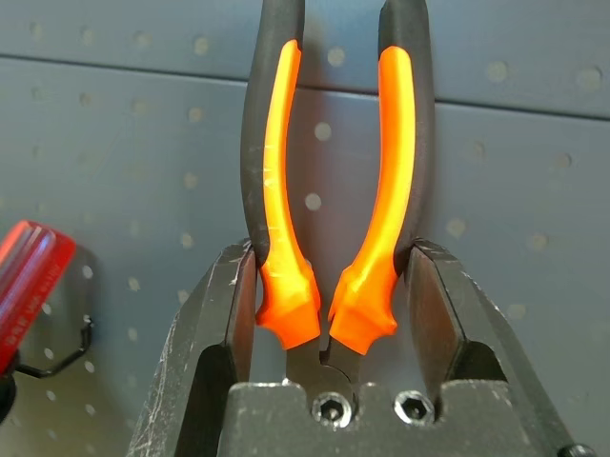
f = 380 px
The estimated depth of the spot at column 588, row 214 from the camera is 11.7cm.
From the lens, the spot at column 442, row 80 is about 12.4cm away.
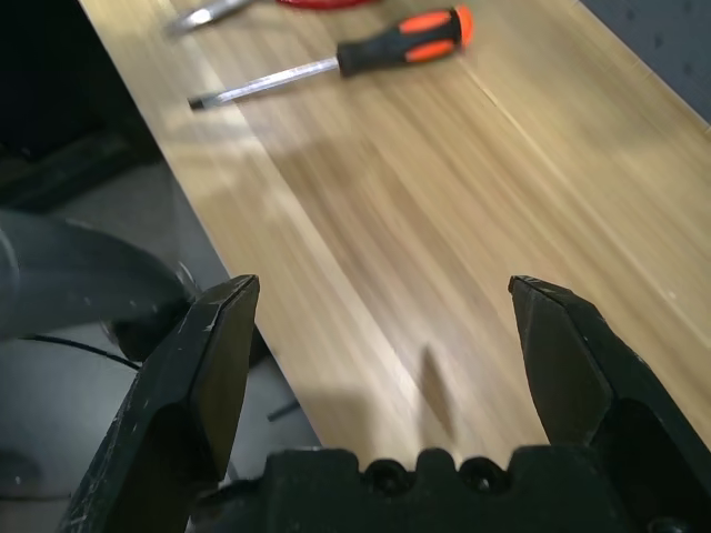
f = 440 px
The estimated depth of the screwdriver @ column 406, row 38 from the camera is 26.7cm.
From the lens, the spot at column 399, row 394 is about 21.3cm away.
